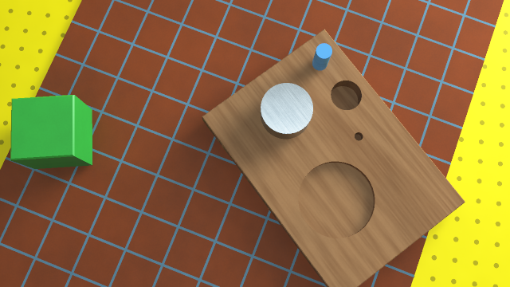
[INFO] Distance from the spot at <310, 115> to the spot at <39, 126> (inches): 6.6
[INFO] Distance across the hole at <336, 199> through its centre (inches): 2.0
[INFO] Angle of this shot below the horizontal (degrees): 79
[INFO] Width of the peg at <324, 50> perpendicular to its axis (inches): 0.4
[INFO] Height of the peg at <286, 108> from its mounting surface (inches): 0.7
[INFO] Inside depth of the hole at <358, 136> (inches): 0.2
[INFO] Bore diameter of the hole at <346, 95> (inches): 0.8
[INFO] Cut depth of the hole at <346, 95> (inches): 0.5
